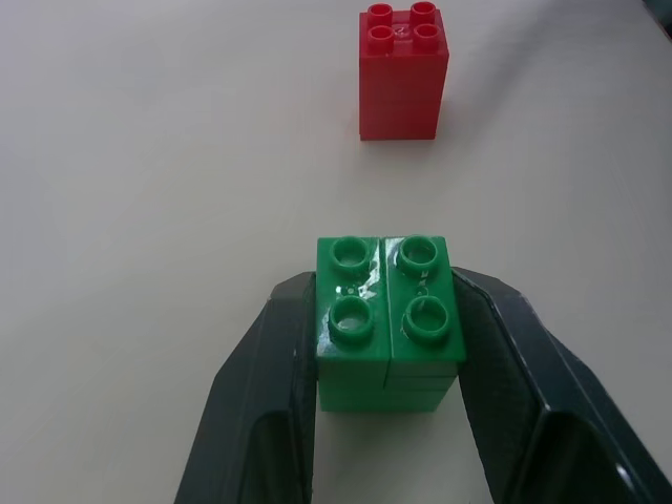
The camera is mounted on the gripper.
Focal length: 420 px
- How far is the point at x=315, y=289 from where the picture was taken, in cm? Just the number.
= 9.1
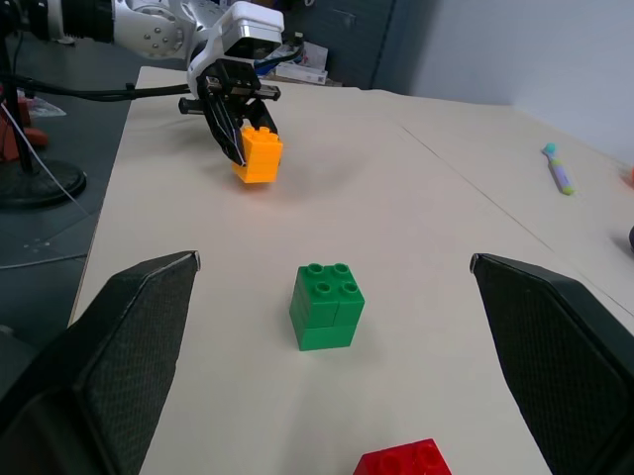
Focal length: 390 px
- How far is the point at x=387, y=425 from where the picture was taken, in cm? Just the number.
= 19.1
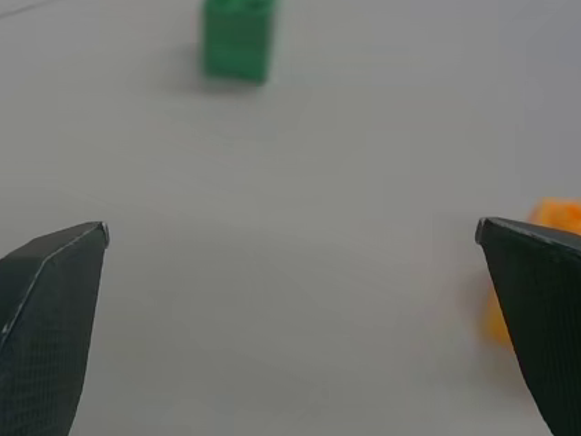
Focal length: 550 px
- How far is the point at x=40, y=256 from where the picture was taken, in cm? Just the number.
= 7.1
